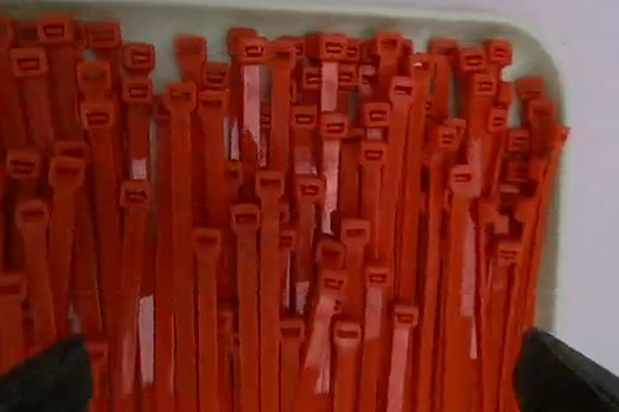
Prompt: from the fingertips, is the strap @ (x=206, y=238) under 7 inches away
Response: Yes.

